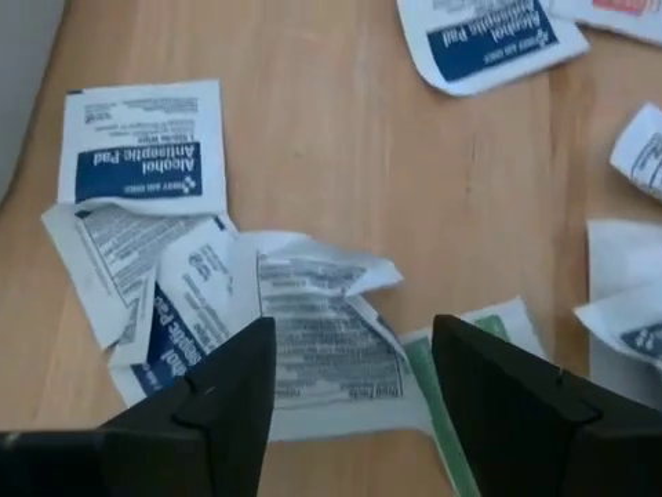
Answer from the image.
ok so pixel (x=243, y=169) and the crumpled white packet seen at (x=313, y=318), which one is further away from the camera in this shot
I think pixel (x=243, y=169).
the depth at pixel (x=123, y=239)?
Pixel (x=123, y=239) sits about 12.9 cm away.
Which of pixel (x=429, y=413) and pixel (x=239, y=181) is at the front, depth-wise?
Pixel (x=429, y=413) is nearer the lens.
